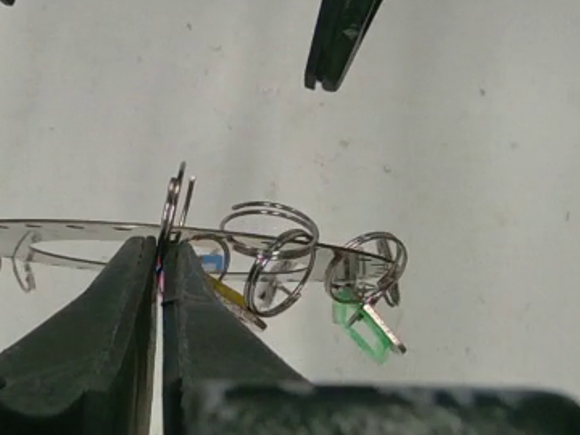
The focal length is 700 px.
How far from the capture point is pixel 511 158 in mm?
502

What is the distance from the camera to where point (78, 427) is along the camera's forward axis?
0.184 ft

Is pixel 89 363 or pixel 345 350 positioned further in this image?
pixel 345 350

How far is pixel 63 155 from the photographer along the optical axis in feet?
1.639

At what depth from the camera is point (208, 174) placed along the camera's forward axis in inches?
19.55

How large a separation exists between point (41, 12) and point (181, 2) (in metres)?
0.114

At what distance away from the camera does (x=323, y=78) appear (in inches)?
6.22

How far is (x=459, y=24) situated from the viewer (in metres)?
0.528

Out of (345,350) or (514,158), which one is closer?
(345,350)

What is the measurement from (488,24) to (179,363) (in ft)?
1.634

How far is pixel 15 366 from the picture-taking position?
78mm

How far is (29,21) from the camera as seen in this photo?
528mm

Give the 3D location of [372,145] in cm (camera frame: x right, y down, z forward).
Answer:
(5.6, -5.1, 50.3)

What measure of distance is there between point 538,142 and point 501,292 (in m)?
0.108

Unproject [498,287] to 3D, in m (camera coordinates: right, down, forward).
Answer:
(0.132, 0.045, 0.479)

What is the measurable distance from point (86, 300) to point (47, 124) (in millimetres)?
439

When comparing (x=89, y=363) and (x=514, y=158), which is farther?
(x=514, y=158)

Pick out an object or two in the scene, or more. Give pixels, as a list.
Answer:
- small split ring (173, 203)
